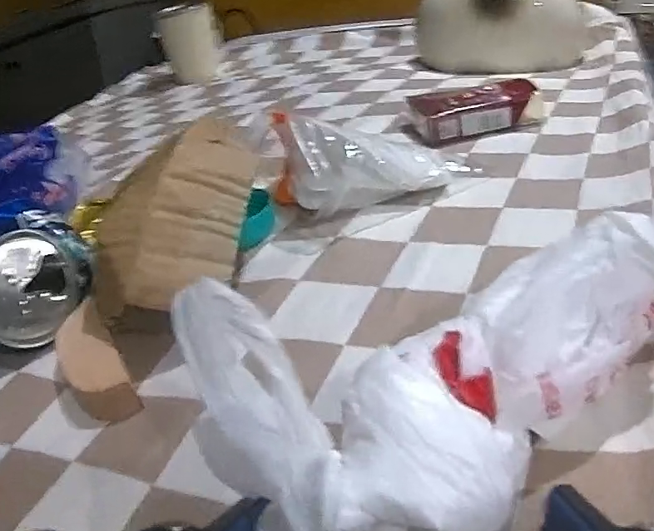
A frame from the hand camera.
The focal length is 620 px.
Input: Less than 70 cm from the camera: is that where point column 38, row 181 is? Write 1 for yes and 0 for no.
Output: 1
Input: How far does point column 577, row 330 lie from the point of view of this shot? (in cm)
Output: 15.3 cm
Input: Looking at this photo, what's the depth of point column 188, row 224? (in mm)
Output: 261 mm
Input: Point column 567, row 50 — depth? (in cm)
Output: 56.3 cm
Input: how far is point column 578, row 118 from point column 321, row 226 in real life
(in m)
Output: 0.224 m
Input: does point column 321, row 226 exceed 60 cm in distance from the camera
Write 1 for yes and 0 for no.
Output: 0
